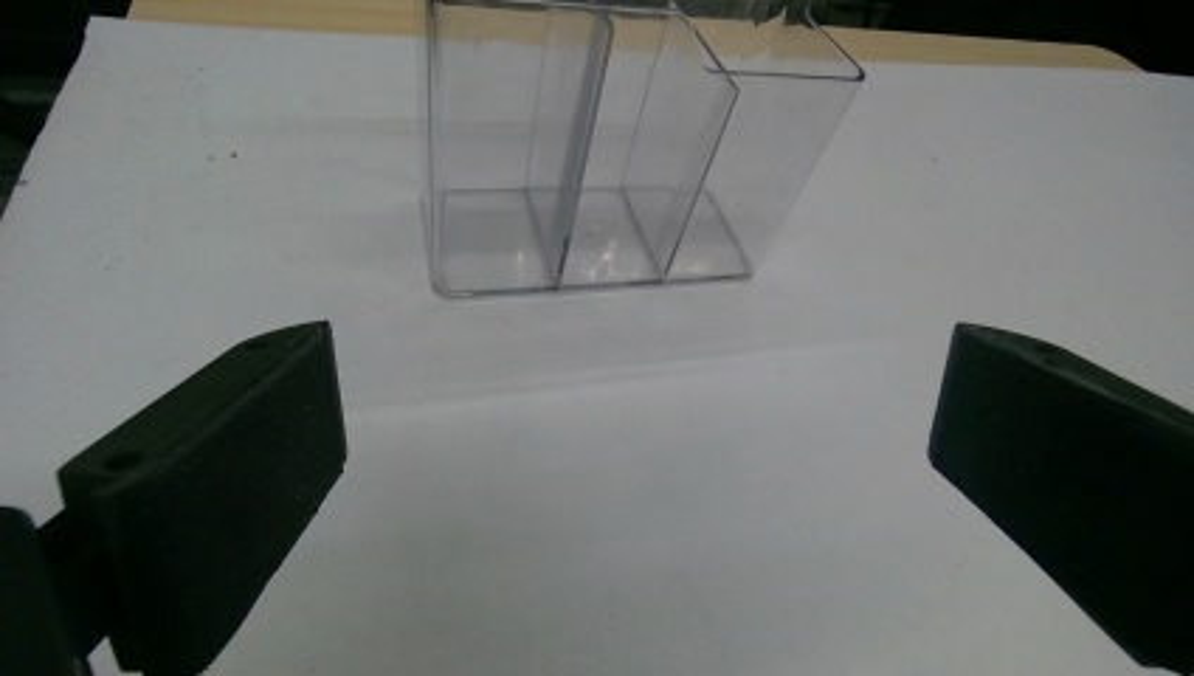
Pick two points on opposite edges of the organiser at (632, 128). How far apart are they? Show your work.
True span: about 12.2 cm
Edges: (429, 147), (820, 147)
Span in the image = 820 - 429 = 391 px
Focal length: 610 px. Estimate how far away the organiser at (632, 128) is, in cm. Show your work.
Distance from the camera = focal length * true span / span in the image = 610 * 12.2 / 391 = 19.0 cm
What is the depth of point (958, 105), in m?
0.391
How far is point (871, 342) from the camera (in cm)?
24.0
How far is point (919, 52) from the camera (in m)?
0.489
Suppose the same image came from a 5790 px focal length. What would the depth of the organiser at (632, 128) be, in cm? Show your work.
Distance from the camera = focal length * true span / span in the image = 5790 * 12.2 / 391 = 180.7 cm
